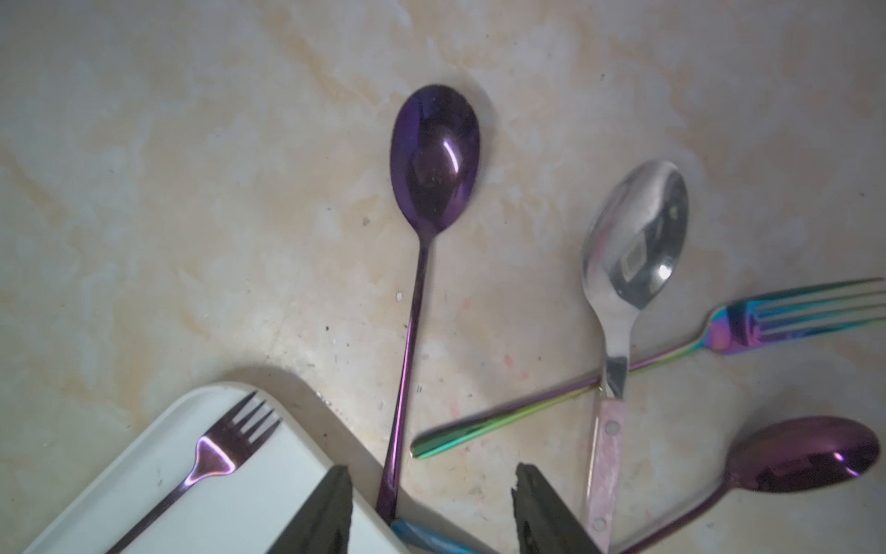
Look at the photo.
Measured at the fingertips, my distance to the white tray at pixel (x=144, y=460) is 17.0 centimetres.
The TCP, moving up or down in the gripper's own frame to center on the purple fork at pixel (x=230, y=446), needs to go 4.4 centimetres down.
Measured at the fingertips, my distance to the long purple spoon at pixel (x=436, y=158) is 10.6 centimetres.
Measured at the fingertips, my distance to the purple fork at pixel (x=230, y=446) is 11.6 centimetres.
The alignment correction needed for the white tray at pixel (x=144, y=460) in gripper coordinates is 15.3 centimetres to the left and 6.0 centimetres down.
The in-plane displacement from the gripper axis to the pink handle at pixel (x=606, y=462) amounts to 8.2 centimetres to the right and 5.4 centimetres down.
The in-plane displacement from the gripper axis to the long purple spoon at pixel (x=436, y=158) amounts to 0.2 centimetres to the left and 7.3 centimetres up.
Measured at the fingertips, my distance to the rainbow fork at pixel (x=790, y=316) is 17.4 centimetres.
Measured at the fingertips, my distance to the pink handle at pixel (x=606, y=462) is 10.5 centimetres.
